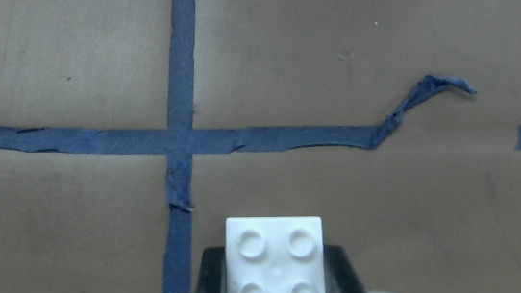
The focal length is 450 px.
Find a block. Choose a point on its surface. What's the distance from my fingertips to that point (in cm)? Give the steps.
Where the fingertips would meet: pixel (273, 275), depth ≈ 16.0 cm
Block: pixel (273, 253), depth ≈ 14.7 cm
Forward = object depth - fingertip depth = 14.7 - 16.0 = -1.3 cm
Right of the fingertips ≈ -0.1 cm
Down from the fingertips ≈ -1.2 cm
Straight-line distance = √(forward² + right² + down²) = √((-1.3)² + (-0.1)² + (-1.2)²) = 1.8 cm
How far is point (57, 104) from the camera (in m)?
0.179
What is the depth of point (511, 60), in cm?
18.9
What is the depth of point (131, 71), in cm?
18.4
